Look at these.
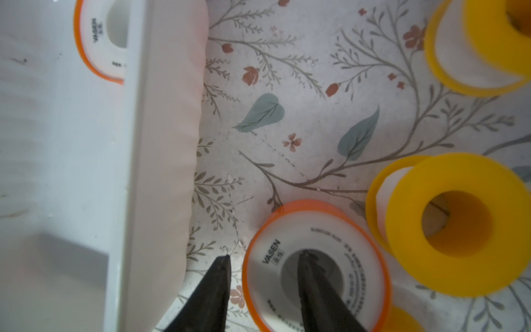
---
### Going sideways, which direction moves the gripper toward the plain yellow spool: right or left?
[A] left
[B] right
[B]

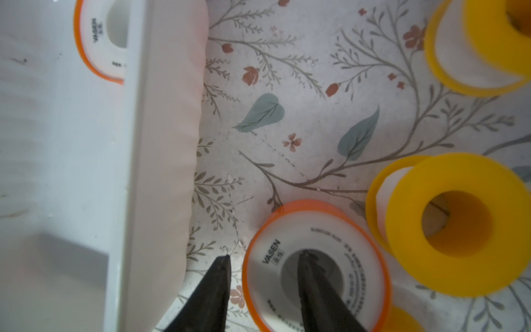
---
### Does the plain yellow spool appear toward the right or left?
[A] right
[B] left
[A]

